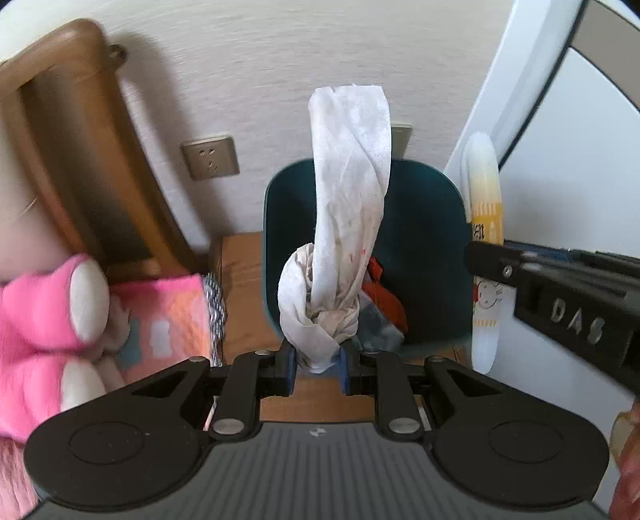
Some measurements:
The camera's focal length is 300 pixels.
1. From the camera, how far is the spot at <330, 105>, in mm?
95 millimeters from the camera.
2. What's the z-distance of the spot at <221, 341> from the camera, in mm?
The depth is 490 millimeters.
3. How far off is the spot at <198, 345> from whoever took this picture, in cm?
It's 47.4 centimeters away.
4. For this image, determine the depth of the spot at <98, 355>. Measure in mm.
Maybe 405 millimeters.
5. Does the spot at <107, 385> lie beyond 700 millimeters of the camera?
No.
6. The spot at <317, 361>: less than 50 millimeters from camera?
No.
